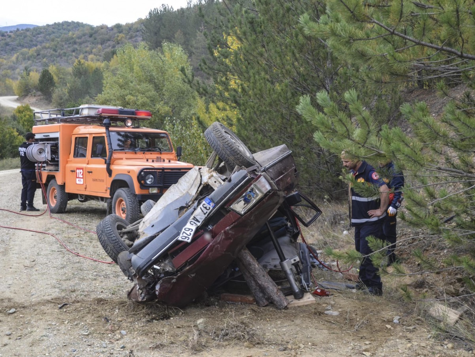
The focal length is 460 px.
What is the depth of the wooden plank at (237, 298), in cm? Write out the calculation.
Edge pixels: (220, 297), (255, 300)
True size: about 36.5 cm
Apparent size = sqrt((255 - 220)^2 + (300 - 297)^2) = 35 px
Depth = focal length * true size / apparent size = 460 * 36.5 / 35 = 479.7 cm
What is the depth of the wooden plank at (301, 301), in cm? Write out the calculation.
Edge pixels: (287, 305), (315, 300)
True size: about 29.2 cm
Apparent size = sqrt((315 - 287)^2 + (305 - 300)^2) = 28 px
Depth = focal length * true size / apparent size = 460 * 29.2 / 28 = 479.7 cm
